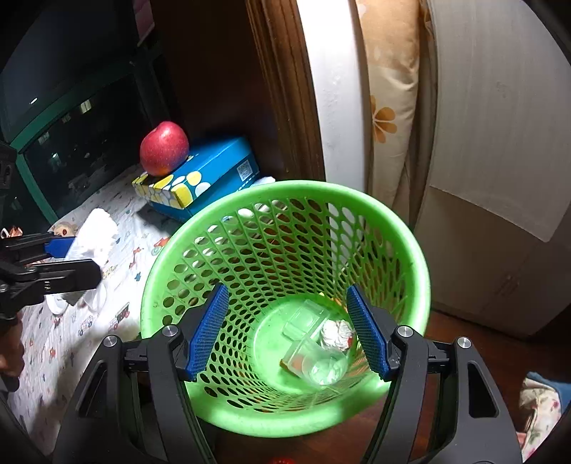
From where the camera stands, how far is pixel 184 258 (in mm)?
245

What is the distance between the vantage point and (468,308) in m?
0.535

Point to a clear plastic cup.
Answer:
(321, 364)

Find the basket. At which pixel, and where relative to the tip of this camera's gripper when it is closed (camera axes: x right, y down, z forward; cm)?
(286, 193), offset (-0.3, -8.4, 14.8)

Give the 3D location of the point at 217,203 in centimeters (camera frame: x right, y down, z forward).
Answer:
(-9.0, -3.5, 27.1)

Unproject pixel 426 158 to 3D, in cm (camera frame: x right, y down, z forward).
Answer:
(44.7, -23.1, 57.9)

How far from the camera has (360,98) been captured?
481mm

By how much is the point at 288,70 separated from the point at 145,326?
0.346 metres

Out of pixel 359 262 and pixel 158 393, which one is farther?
pixel 359 262

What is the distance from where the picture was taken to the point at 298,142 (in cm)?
32.4

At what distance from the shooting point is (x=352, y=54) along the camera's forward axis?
0.384 meters

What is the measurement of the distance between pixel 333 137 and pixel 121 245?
51.0 cm

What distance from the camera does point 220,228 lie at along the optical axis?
0.924ft

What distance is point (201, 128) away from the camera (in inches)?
16.04

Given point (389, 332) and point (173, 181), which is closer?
point (389, 332)

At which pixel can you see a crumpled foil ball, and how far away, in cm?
[336, 334], 30.3 cm

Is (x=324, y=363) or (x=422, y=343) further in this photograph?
(x=324, y=363)

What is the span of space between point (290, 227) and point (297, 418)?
24.2 centimetres

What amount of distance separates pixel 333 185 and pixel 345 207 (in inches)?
1.19

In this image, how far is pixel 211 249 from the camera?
283 mm
